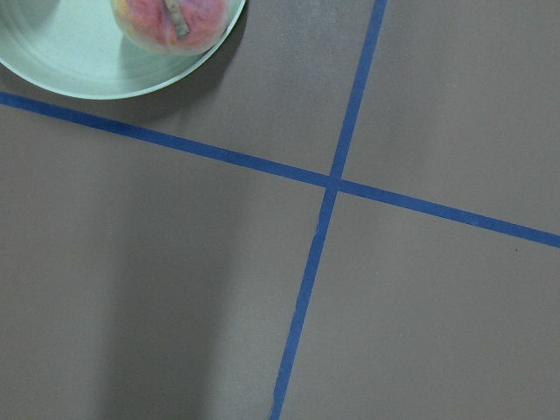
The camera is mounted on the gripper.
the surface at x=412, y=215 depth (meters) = 0.343
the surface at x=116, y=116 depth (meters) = 0.333
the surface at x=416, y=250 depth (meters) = 0.343
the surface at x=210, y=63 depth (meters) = 0.336
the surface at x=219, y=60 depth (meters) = 0.337
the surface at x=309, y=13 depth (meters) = 0.340
